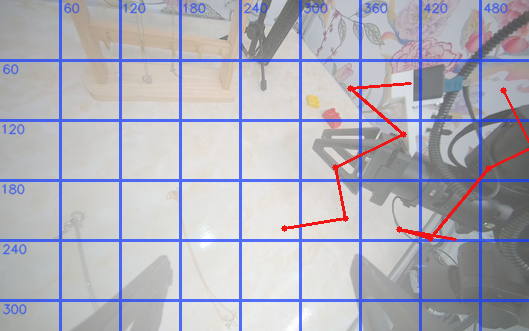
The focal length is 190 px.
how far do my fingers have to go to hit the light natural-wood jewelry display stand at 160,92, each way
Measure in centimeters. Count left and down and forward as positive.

[18.1, -4.1, 28.5]

